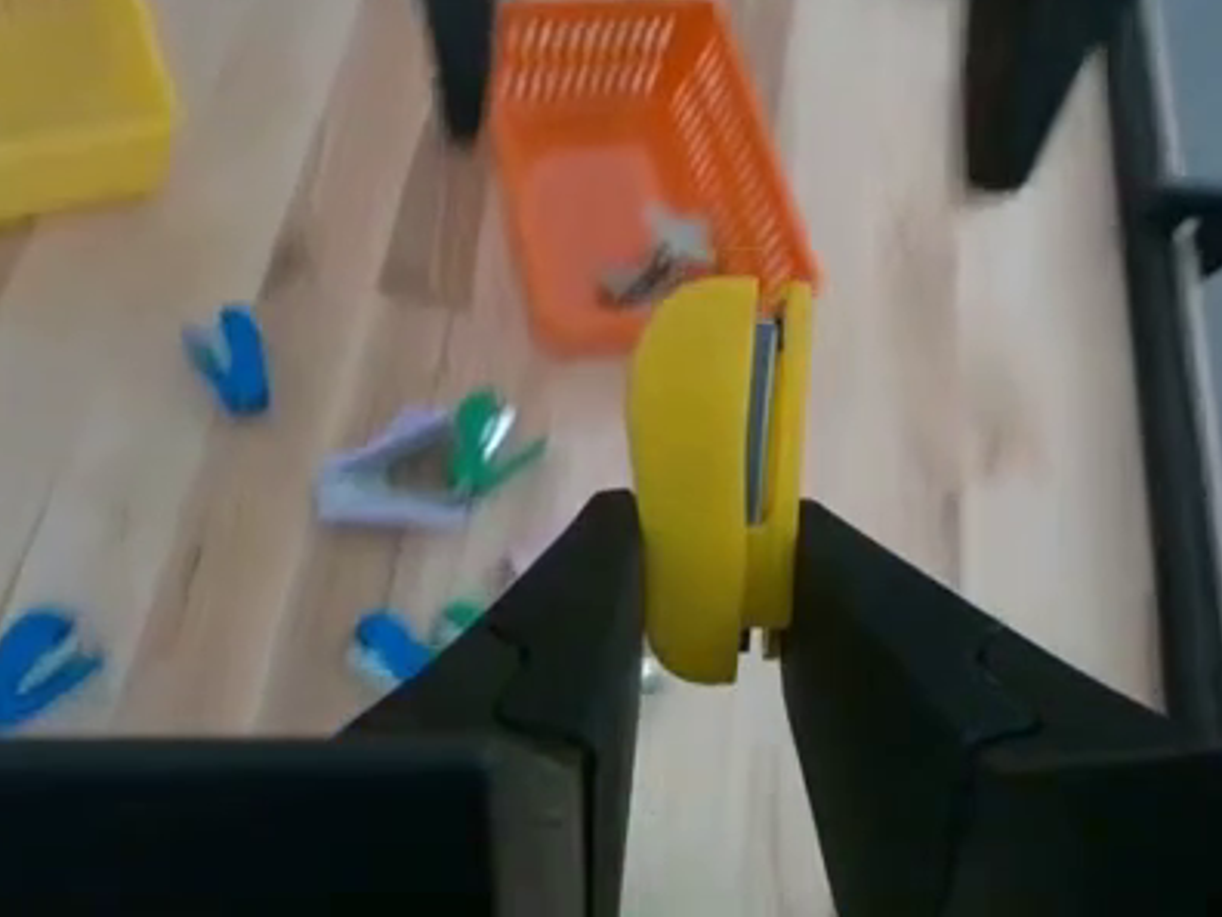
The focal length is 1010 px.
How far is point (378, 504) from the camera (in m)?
0.358
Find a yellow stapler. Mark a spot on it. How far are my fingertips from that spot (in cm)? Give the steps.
Where the fingertips would meet: pixel (712, 535), depth ≈ 10.9 cm
Yellow stapler: pixel (726, 344), depth ≈ 9.4 cm
Forward = object depth - fingertip depth = 9.4 - 10.9 = -1.5 cm
Right of the fingertips ≈ 0.0 cm
Down from the fingertips ≈ -2.0 cm
Distance = √(forward² + right² + down²) = √((-1.5)² + 0.0² + (-2.0)²) = 2.5 cm
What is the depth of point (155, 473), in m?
0.358
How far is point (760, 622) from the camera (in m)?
0.096
